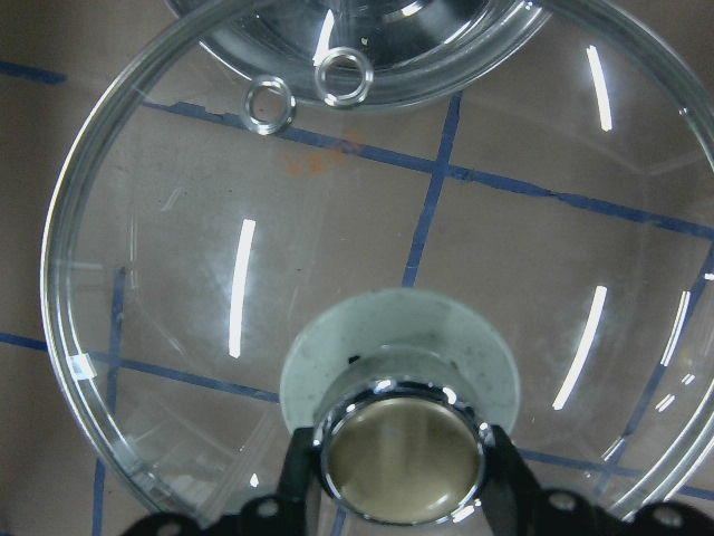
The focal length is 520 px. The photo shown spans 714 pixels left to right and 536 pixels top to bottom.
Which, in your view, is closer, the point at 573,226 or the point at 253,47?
the point at 253,47

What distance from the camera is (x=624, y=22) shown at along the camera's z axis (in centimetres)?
14.8

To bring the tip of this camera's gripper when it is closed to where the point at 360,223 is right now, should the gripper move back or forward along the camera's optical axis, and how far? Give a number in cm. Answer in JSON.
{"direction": "forward", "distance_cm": 26.3}

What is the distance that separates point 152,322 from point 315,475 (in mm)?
367

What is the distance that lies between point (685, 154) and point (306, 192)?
29.3 centimetres

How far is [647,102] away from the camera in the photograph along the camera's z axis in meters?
0.384

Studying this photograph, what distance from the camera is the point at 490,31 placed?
262mm

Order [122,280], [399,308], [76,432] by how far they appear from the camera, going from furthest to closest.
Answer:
[76,432], [122,280], [399,308]

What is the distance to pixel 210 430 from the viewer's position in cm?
48.3

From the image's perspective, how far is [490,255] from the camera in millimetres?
426

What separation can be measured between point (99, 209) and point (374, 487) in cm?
38.8

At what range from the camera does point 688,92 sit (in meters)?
0.152

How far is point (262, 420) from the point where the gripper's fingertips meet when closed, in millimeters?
349

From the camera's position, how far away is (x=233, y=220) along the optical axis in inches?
16.85

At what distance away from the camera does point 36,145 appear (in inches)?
16.43

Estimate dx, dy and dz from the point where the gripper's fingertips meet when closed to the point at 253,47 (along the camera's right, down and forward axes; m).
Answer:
(-0.071, -0.182, 0.131)

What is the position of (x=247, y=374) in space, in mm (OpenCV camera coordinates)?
(-102, 97, 471)

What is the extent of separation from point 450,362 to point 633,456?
428mm

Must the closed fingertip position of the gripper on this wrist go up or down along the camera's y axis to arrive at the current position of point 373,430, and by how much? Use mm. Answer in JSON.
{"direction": "up", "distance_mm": 18}

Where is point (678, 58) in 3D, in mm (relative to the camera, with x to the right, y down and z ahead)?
(92, -61, 149)

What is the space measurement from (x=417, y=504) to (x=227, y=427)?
0.394 metres

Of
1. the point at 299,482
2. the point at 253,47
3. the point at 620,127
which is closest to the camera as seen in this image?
the point at 299,482

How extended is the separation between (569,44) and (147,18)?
31.1 centimetres

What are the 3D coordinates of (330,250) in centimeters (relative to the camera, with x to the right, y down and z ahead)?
(-2.4, -1.4, 43.2)

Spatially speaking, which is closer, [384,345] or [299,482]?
[299,482]

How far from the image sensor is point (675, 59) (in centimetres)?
14.9
